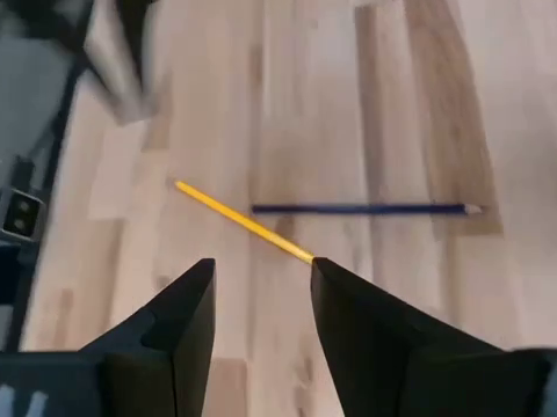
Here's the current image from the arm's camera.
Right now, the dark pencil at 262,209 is 0.213m from the gripper tips.
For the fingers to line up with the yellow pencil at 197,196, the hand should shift 0.042m left.
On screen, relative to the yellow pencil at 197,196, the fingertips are lower.
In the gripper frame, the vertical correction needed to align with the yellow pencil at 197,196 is 0.054m down.
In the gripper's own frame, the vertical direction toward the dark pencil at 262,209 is down.
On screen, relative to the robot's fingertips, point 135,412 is lower.
